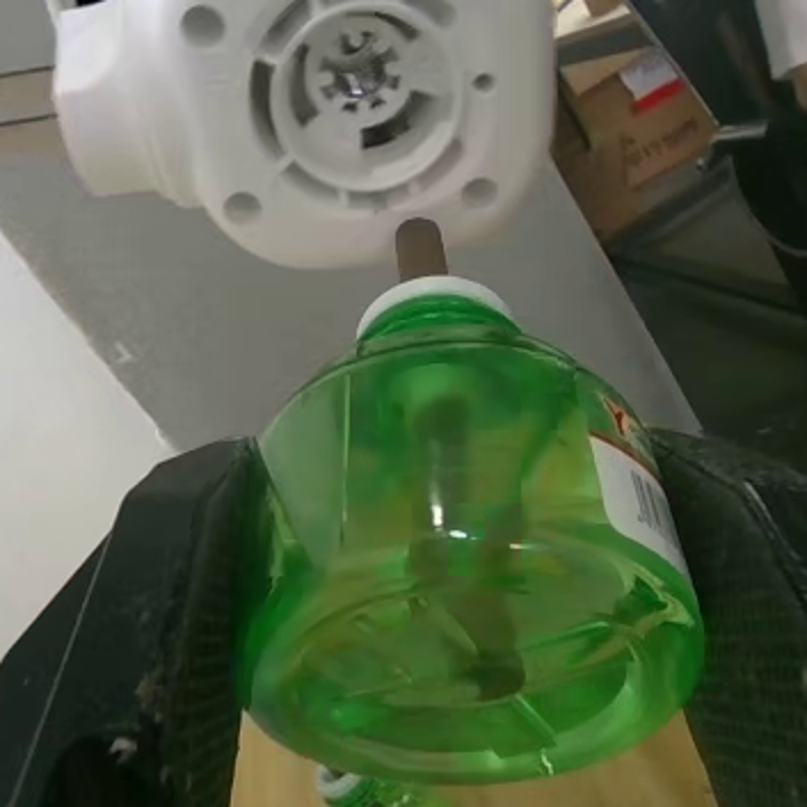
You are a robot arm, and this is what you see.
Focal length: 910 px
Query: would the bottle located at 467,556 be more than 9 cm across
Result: nope
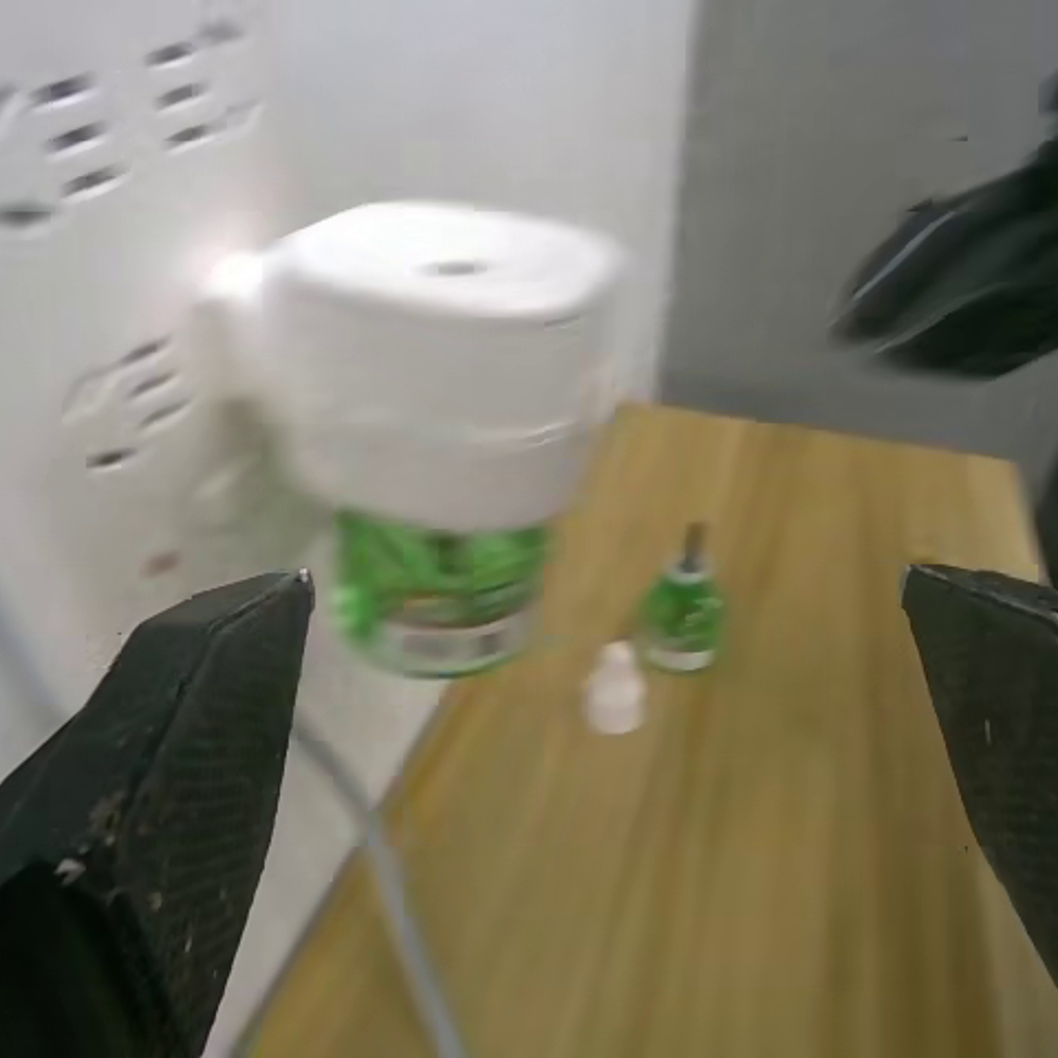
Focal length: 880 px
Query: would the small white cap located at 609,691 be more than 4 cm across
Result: nope
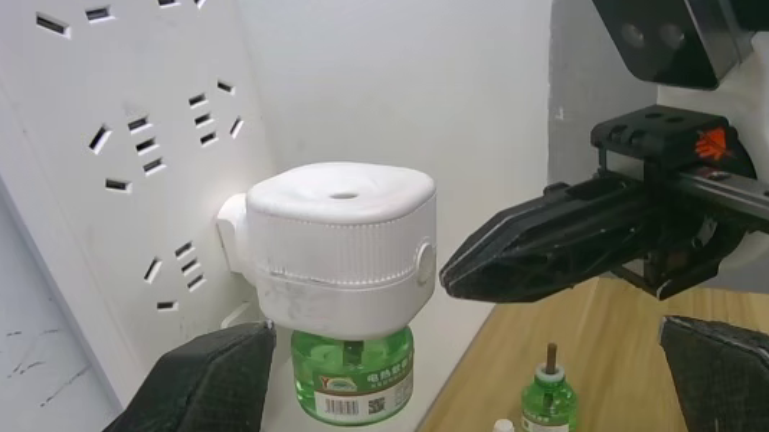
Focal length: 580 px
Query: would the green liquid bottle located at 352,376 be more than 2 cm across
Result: yep
